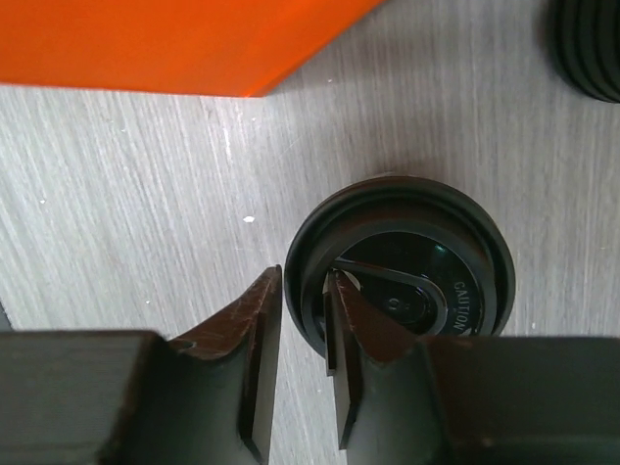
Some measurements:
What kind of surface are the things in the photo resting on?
A light grey, wood-grained surface
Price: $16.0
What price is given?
The price given is $16.0.
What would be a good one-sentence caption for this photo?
A two-fingered gripper reaches over the edge of a round black lid marked with a word of warning.
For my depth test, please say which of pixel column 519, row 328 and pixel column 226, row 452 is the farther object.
It's pixel column 519, row 328.
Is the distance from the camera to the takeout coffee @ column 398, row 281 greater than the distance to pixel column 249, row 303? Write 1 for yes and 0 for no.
1
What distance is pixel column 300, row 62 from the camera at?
Pixel column 300, row 62 sits about 20.2 centimeters away.
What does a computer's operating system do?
It manages the computer's hardware and lets other programs run on it.
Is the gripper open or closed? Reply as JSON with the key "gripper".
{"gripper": "open"}
